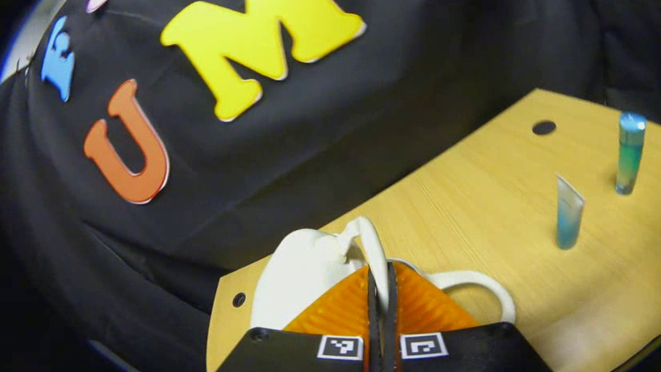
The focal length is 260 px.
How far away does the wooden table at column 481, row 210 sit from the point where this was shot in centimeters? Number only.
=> 35.7
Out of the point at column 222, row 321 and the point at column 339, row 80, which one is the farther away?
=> point at column 222, row 321
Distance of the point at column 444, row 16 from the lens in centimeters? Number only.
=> 35.3
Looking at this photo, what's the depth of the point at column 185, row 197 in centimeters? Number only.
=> 54.1
